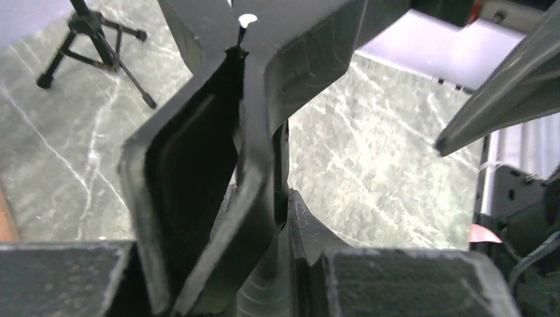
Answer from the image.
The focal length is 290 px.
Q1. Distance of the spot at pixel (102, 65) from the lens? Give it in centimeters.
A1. 40.0 cm.

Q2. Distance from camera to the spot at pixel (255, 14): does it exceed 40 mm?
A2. Yep.

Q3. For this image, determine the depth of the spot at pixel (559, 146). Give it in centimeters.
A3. 39.4 cm.

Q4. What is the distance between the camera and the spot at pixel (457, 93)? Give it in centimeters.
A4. 44.9 cm.

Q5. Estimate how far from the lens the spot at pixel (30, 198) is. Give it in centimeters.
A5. 30.9 cm.

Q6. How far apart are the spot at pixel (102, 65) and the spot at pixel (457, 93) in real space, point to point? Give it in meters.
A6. 0.536 m.

